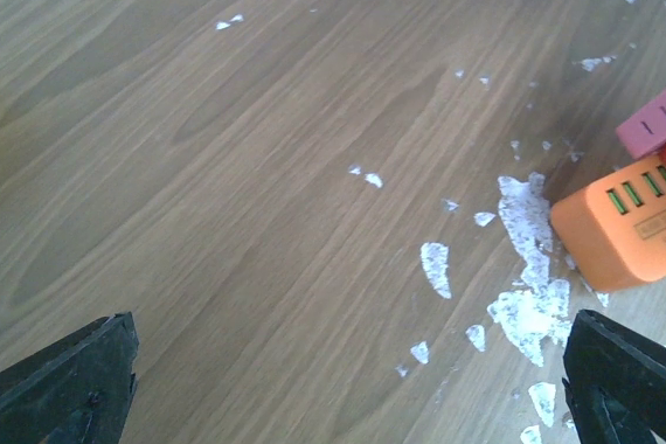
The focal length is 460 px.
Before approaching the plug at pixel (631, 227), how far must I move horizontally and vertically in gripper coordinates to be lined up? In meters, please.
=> Go 0.125 m to the right and 0.033 m down.
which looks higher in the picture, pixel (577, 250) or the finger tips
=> Pixel (577, 250) is higher in the picture.
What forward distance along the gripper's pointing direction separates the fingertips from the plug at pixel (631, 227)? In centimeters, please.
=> Roughly 10.0 cm.
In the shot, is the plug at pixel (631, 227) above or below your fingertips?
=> In the shot, the plug at pixel (631, 227) is above the fingertips.
